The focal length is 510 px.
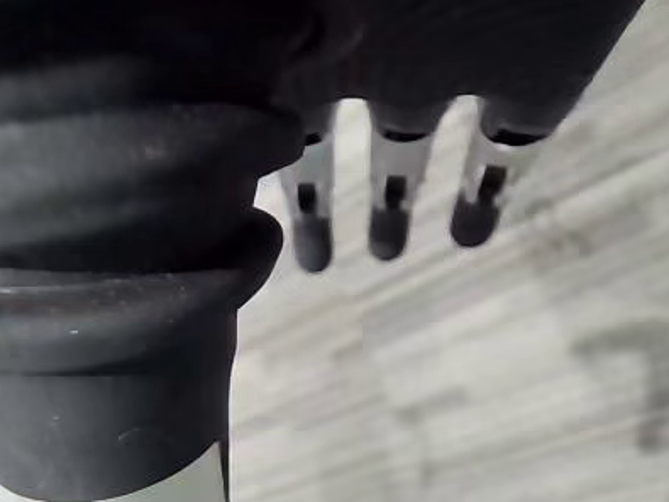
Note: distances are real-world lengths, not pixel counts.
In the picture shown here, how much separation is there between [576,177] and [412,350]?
242mm

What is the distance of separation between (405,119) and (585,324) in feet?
1.471

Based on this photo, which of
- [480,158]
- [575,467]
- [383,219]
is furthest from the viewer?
[575,467]

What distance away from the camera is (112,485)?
64mm

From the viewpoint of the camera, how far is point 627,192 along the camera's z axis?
48.3cm

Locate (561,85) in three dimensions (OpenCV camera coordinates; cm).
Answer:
(4.1, -2.9, 9.6)

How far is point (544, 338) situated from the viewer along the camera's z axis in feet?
1.636

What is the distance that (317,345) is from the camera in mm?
620

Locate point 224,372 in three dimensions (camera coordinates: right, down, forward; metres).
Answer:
(-0.016, 0.018, 0.075)

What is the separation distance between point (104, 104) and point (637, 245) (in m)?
0.522

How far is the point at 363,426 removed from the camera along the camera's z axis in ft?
1.906

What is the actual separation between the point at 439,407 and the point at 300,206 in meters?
0.448

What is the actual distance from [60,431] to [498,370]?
1.672 ft

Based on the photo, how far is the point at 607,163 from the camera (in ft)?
1.621

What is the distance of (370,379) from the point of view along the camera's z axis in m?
0.582

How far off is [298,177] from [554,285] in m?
0.430

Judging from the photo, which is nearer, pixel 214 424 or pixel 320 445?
pixel 214 424

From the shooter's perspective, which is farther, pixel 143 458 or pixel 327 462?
pixel 327 462

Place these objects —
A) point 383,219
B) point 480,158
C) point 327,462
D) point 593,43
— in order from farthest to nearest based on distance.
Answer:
point 327,462
point 383,219
point 480,158
point 593,43

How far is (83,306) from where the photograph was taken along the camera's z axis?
5.3 centimetres

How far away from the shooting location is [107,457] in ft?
0.205

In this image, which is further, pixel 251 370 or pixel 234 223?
pixel 251 370

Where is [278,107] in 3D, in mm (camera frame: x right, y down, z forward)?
(-6, -16, 60)
